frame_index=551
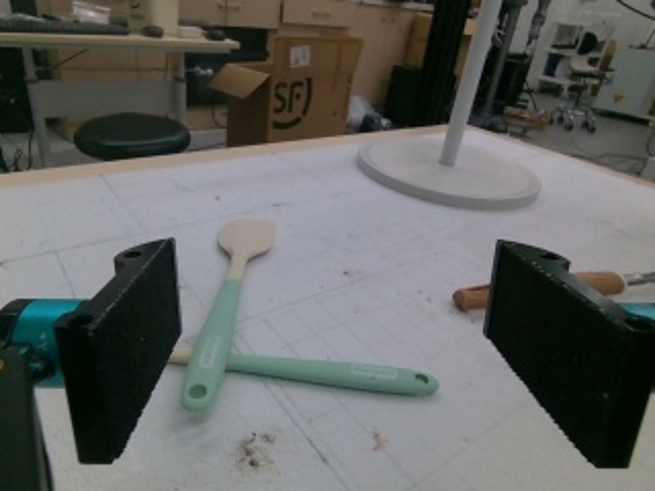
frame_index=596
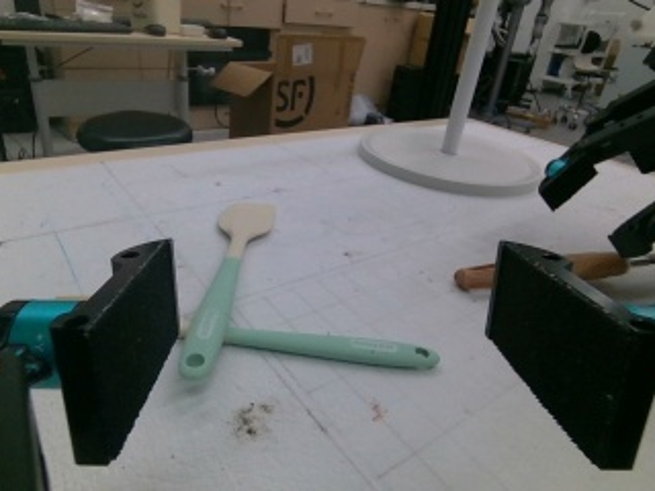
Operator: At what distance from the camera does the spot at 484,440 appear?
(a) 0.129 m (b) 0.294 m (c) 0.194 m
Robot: c
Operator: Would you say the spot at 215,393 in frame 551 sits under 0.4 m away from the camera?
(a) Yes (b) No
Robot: a
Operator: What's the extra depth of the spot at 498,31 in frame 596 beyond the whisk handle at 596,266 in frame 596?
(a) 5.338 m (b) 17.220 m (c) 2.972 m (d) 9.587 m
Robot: c
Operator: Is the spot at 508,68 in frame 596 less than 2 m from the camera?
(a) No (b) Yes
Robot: a
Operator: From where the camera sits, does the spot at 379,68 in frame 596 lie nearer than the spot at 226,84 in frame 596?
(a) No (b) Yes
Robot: a
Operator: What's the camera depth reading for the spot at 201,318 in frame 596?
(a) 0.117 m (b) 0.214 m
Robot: b
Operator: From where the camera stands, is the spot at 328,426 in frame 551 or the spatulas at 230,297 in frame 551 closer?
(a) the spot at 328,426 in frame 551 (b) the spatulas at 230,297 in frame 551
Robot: a
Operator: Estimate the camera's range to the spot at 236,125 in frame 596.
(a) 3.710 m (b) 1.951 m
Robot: b
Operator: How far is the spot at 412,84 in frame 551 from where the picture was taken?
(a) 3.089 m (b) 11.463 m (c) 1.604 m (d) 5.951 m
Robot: a
